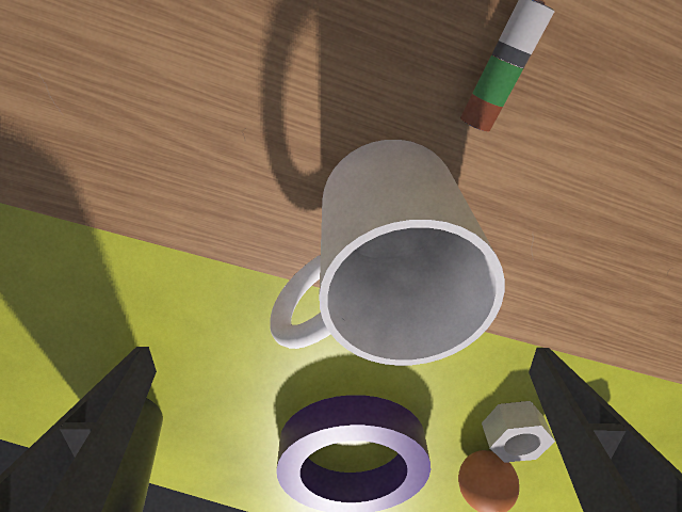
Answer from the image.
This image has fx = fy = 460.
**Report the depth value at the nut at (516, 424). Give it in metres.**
Around 0.305 m

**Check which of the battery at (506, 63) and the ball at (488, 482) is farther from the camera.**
The ball

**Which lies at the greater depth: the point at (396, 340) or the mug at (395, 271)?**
The mug at (395, 271)

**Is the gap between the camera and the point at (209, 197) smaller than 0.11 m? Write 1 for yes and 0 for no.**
0

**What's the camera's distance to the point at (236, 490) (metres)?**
Around 0.373 m

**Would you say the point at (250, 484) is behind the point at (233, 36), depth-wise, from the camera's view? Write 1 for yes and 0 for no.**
1

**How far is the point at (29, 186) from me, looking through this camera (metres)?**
Around 0.221 m

